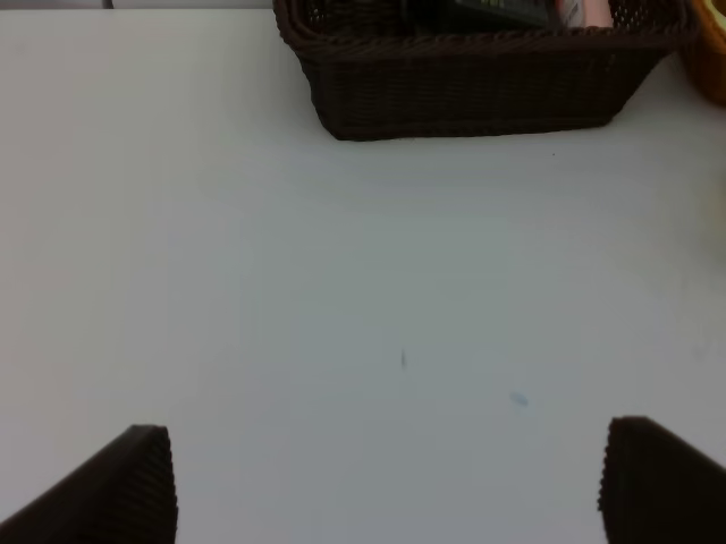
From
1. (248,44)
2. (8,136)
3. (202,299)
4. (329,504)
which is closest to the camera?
(329,504)

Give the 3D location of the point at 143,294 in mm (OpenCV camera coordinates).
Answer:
(-144, 11, 442)

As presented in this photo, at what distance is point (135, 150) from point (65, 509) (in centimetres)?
46.2

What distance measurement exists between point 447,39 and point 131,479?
415mm

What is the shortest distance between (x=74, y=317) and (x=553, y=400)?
297 millimetres

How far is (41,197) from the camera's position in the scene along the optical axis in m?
0.482

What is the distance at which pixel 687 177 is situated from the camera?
537 mm

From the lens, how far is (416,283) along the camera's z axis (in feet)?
1.513

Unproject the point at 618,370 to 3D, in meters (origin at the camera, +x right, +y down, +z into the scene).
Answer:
(0.156, 0.058, 0.432)

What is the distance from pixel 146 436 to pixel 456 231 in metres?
0.396

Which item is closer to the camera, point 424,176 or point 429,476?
point 429,476

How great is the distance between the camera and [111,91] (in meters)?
0.548

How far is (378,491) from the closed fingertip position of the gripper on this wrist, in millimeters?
270

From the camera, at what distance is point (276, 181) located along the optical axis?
505 millimetres

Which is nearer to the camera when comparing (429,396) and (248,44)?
(429,396)

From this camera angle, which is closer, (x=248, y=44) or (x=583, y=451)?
(x=583, y=451)

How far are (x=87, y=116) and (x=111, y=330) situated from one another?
0.643 feet

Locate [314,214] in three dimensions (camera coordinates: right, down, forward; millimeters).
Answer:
(-39, -44, 490)

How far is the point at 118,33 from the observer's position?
1.934ft

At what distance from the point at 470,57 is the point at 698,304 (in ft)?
0.742

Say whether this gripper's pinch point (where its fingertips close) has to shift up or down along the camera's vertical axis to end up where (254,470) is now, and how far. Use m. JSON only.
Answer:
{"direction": "down", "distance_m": 0.077}

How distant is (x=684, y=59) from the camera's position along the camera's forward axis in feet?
2.014

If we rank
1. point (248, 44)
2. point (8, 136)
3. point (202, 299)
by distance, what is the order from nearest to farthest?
point (202, 299), point (8, 136), point (248, 44)

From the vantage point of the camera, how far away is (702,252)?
1.620 feet

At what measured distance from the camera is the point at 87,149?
0.511m

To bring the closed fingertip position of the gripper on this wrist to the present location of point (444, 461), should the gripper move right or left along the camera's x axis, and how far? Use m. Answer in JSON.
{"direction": "right", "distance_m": 0.039}

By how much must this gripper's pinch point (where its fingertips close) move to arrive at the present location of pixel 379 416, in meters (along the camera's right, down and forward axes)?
(0.003, 0.052, 0.280)
